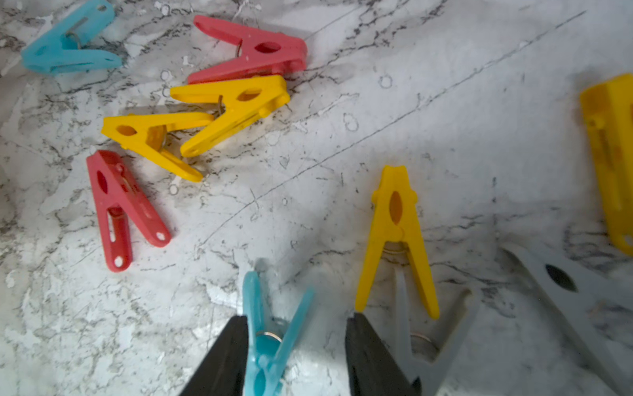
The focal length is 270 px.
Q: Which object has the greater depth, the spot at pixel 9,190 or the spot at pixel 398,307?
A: The spot at pixel 9,190.
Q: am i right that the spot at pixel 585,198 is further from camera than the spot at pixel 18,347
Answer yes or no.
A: No.
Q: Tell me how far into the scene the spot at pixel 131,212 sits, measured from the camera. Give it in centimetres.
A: ~12.1 cm.
